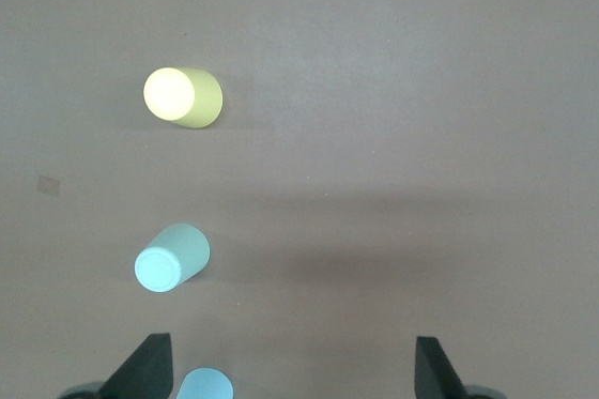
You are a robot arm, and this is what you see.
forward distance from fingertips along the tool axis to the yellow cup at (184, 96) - 30.2 centimeters.
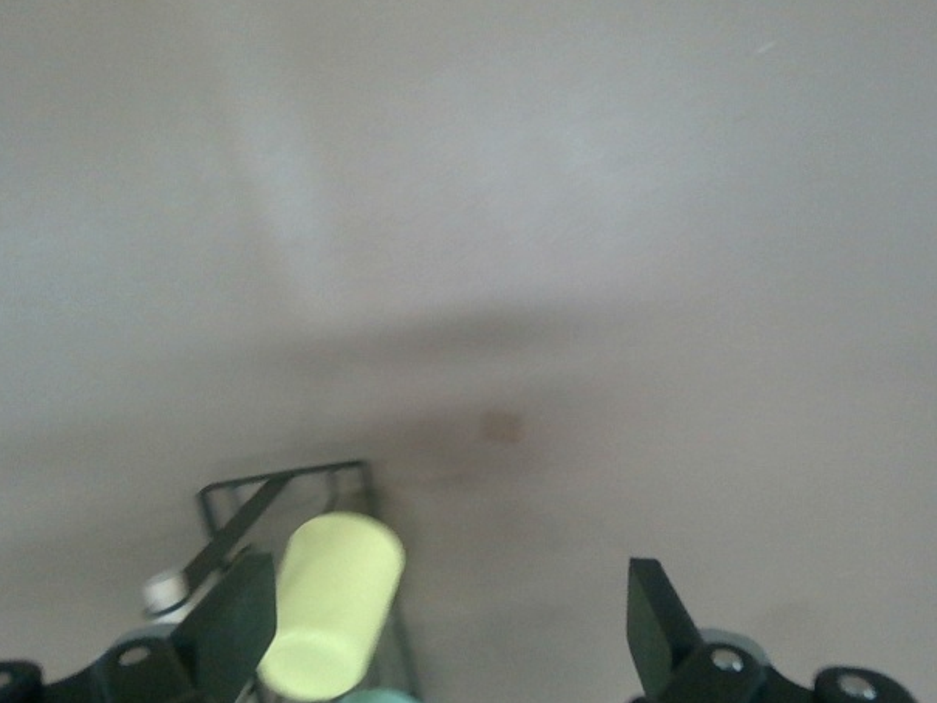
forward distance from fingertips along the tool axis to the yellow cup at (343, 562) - 14.0 centimeters.
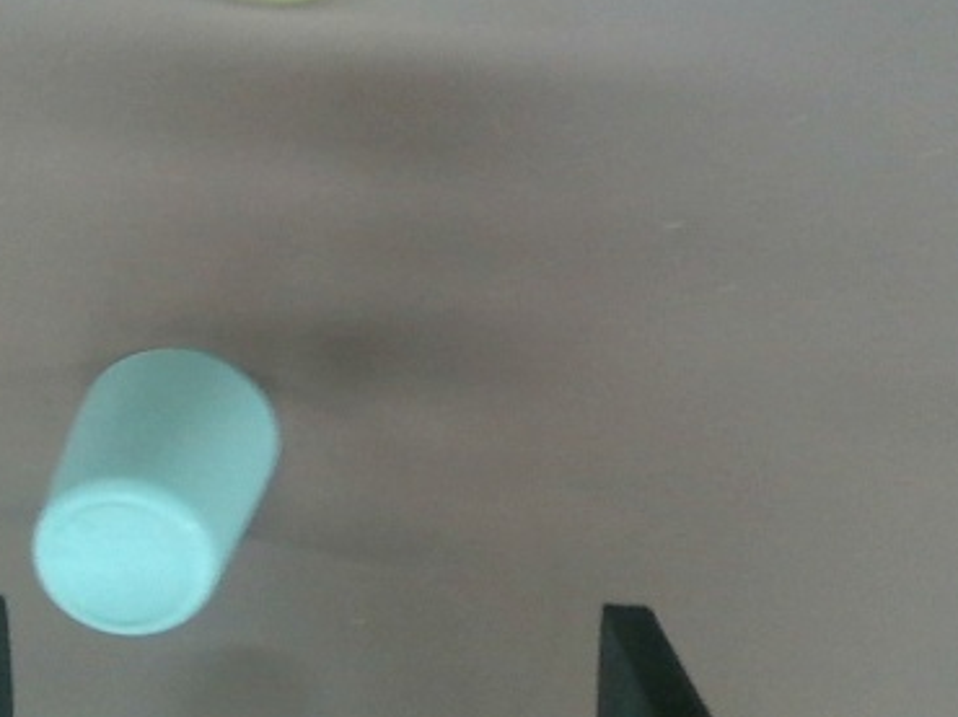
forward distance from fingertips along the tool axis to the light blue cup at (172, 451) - 14.8 centimeters.
